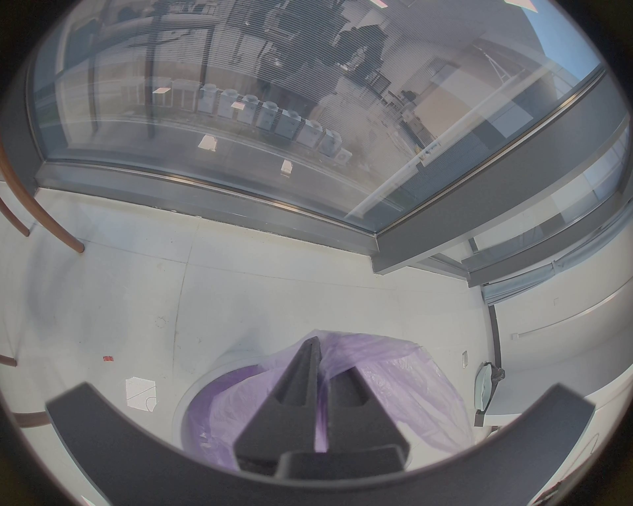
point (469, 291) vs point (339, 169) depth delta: 35 inches
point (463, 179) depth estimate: 15 inches
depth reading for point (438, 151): 13 inches
